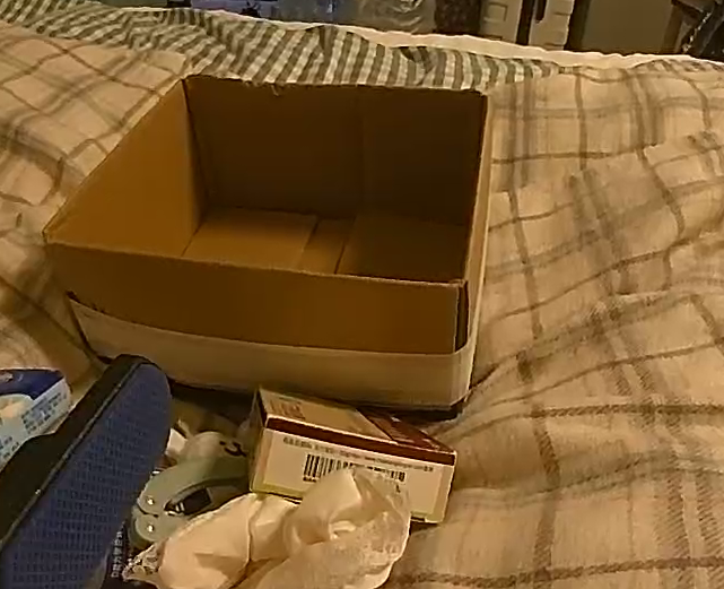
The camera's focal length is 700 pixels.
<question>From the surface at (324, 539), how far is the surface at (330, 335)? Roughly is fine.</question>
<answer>13cm</answer>
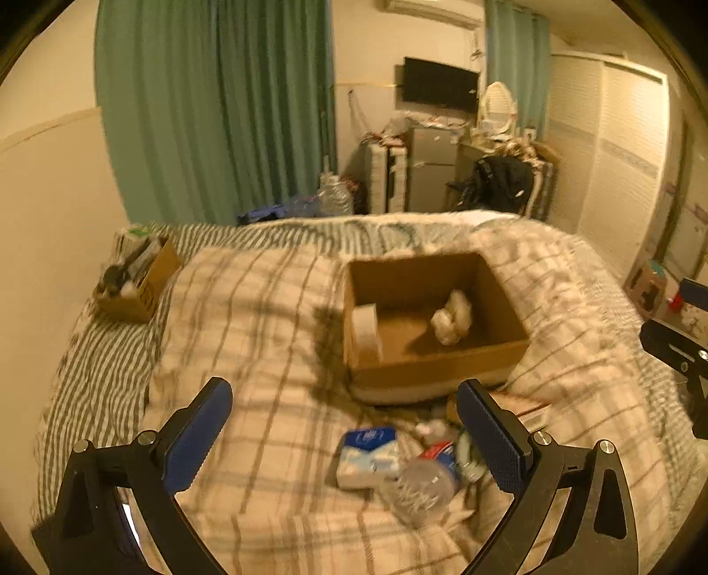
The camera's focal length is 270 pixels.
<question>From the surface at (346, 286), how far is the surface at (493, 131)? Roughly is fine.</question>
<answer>255cm</answer>
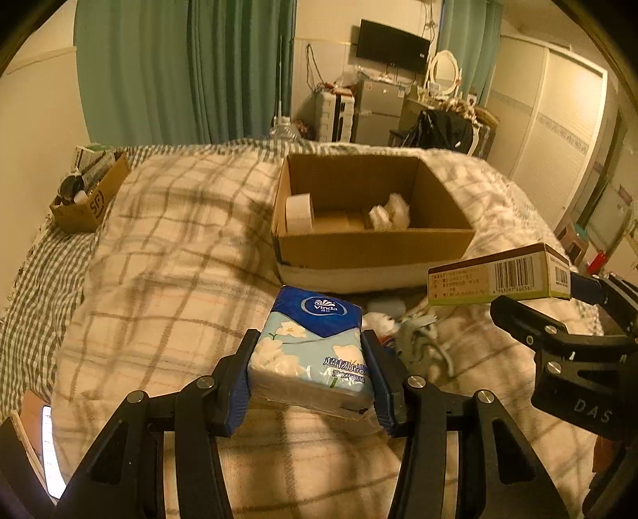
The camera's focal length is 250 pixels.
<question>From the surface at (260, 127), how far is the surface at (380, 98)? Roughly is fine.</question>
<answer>115cm</answer>
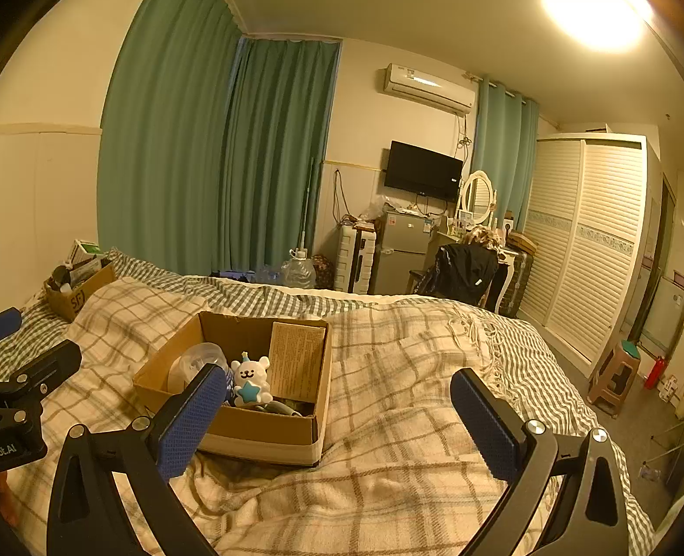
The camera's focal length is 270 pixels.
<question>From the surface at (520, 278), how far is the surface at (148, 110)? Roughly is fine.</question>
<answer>317cm</answer>
